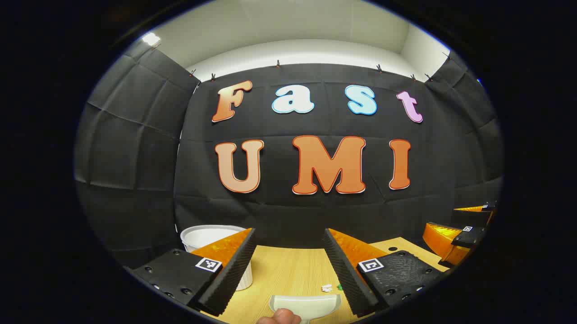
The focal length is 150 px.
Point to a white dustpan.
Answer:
[306,306]

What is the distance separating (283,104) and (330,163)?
495 millimetres

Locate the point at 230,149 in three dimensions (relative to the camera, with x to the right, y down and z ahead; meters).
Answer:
(-0.333, -0.098, 0.777)

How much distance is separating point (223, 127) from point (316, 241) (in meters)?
0.95

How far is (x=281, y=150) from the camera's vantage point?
0.75 metres

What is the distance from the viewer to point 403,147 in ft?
2.15

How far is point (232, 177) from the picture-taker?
0.75 m

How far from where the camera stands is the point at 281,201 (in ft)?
2.29

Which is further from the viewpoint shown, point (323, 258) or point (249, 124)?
point (249, 124)

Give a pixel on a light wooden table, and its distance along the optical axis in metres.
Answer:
(279, 270), 0.432 metres

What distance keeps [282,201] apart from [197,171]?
566mm

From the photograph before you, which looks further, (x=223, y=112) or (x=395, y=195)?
(x=223, y=112)

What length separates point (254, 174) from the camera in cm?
74.1

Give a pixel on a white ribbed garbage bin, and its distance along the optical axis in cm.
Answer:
[210,238], 41.4 cm

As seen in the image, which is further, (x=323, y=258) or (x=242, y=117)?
(x=242, y=117)

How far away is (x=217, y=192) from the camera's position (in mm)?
739

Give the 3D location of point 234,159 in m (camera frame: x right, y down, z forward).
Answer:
(-0.303, -0.027, 0.776)

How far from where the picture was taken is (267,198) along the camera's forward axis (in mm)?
705

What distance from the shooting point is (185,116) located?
902mm

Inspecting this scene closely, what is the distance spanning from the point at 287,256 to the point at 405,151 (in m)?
0.93
